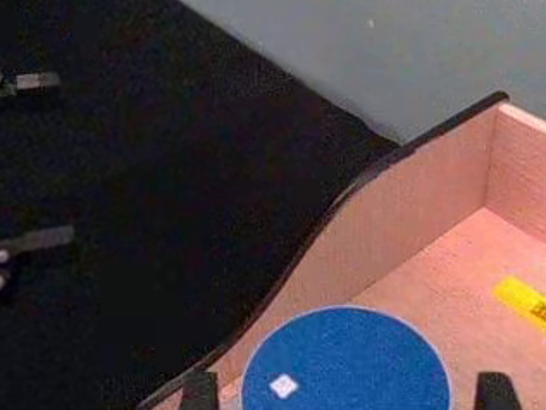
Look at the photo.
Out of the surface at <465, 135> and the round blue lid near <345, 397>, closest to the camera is the round blue lid near <345, 397>.
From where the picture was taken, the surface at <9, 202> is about 18 inches away.
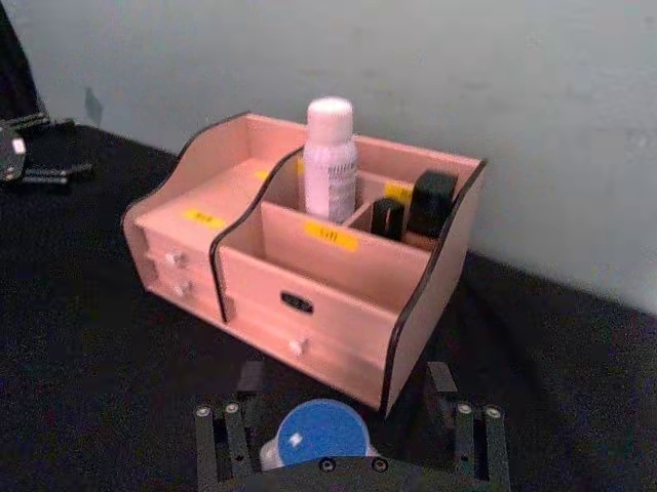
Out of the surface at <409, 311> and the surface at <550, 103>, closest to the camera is the surface at <409, 311>.
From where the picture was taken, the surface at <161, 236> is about 15 inches away.
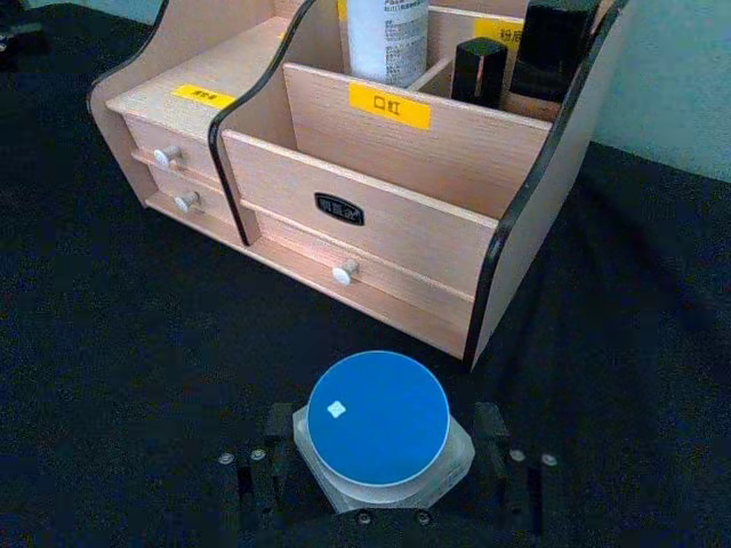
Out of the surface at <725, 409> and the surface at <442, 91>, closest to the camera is the surface at <725, 409>.
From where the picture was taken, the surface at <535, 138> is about 8 inches away.
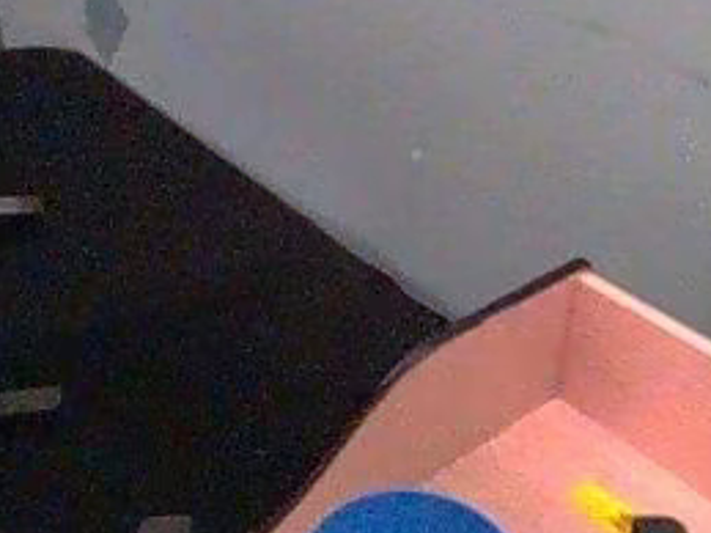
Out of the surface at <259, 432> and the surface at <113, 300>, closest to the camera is the surface at <259, 432>.
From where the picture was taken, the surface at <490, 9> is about 19 inches away.
